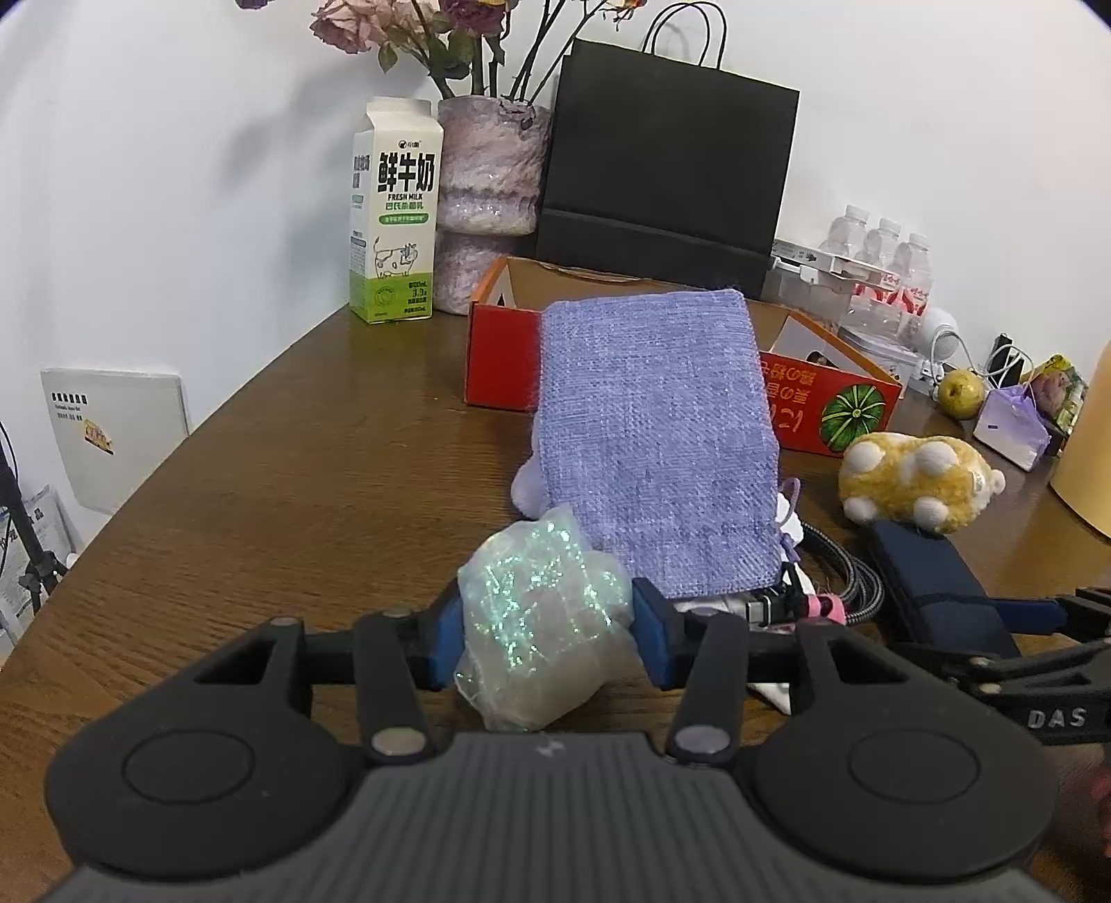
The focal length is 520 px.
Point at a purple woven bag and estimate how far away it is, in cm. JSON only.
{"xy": [653, 445], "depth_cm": 19.7}
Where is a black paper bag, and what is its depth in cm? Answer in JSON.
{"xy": [660, 160], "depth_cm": 46.1}
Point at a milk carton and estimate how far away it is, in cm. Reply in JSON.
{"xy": [394, 216], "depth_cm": 43.6}
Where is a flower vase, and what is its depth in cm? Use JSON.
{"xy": [490, 209], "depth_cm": 47.0}
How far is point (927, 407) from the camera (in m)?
0.56
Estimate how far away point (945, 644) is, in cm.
16.2
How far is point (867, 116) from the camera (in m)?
0.49
